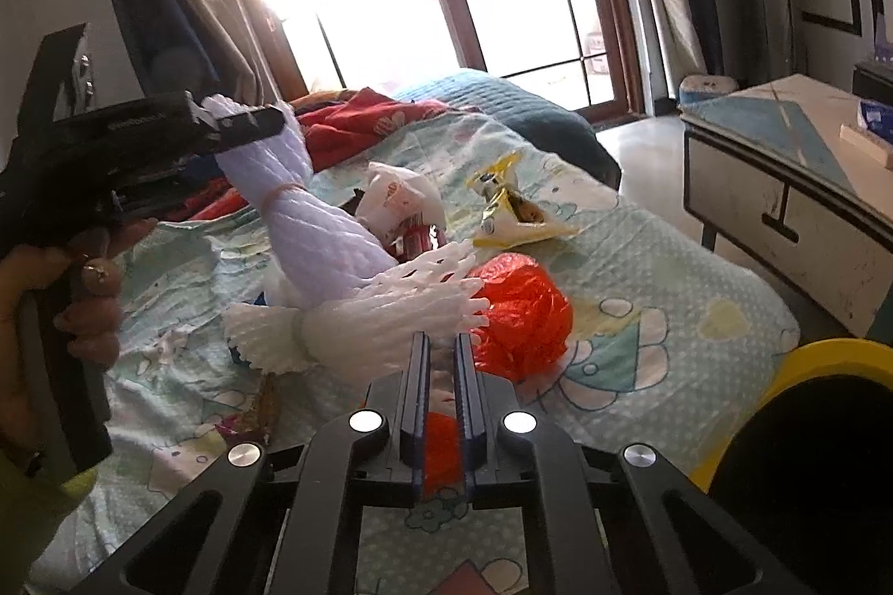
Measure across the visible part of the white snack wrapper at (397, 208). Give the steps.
True size ≈ 7.0 cm
Edge pixels: (362, 198), (444, 221)
Apparent size = √((444 − 362)² + (221 − 198)²) = 85 px
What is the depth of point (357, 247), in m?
0.174
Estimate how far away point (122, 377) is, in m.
0.307
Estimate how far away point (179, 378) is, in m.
0.277
